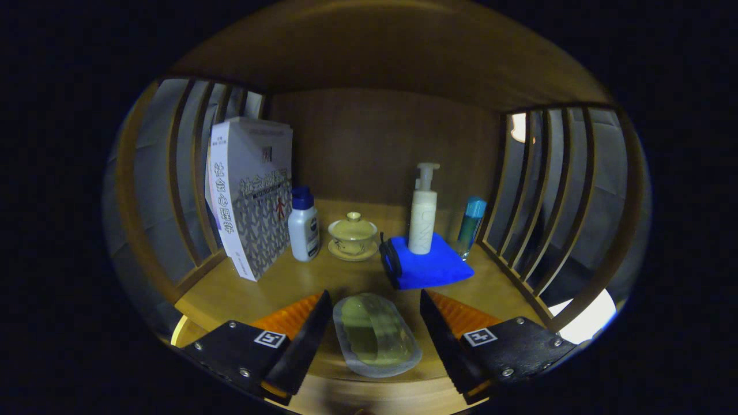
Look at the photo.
From the camera, how far is the blue cloth located at [429, 265]? No need to be exact.
Answer:
29 centimeters
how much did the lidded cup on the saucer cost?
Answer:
can't tell from the photo
If I'm looking through this camera, how far away is the pump bottle located at [423, 213]? No need to be exact.
Answer:
31 centimeters
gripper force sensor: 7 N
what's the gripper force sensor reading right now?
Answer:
the gripper force sensor reads 7 N.
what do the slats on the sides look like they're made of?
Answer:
they look like they're made of wood.
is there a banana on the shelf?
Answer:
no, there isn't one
